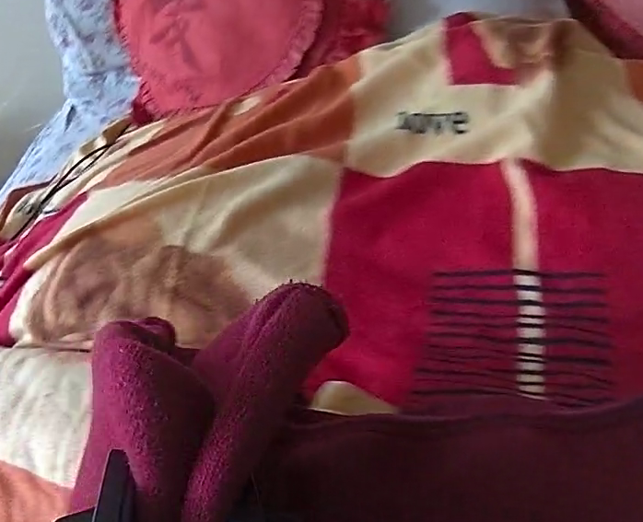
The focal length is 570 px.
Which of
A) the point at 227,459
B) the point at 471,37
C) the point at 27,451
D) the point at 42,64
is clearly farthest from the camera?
the point at 42,64

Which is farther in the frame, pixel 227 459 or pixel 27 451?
pixel 27 451

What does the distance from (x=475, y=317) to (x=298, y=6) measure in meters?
0.386

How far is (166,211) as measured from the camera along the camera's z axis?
398 mm

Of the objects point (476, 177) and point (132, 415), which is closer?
point (132, 415)

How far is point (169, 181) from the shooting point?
1.346 feet

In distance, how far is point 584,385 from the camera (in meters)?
0.267

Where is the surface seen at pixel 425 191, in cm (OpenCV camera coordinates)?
(7.0, -4.5, 37.1)

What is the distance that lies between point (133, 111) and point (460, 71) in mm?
487

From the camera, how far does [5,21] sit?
3.823ft

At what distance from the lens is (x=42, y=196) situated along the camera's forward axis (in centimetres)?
63.7

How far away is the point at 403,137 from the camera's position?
403mm

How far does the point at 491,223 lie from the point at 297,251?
0.419 feet

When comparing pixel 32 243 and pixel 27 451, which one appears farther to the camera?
pixel 32 243

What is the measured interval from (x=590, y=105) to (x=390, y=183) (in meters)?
0.165

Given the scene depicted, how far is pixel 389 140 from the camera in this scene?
405 mm

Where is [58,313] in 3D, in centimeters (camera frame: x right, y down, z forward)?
(-19.3, 3.7, 38.7)

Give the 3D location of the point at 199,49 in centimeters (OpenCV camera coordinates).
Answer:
(-13.2, -25.4, 63.3)

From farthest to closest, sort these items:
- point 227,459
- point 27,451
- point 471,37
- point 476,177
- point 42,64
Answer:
point 42,64 > point 471,37 > point 476,177 > point 27,451 > point 227,459

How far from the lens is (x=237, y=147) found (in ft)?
1.386

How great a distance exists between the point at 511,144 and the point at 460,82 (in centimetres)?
8.2

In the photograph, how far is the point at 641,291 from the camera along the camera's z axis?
0.278m

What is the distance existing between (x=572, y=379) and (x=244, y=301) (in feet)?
0.681
